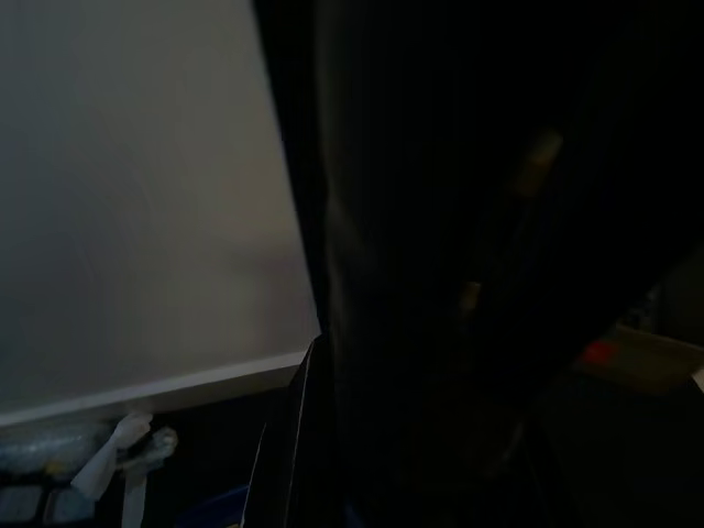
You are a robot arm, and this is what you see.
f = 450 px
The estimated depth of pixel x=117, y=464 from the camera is 0.635 metres.
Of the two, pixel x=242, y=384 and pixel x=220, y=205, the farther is pixel x=242, y=384.
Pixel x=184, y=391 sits 0.650 metres from the camera.
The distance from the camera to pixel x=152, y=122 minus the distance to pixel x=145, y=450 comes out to -0.345 metres.
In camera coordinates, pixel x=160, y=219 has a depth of 0.384 metres.
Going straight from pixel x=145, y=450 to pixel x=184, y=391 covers 0.107 metres.
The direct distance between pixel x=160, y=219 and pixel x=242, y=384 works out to 0.366 metres.
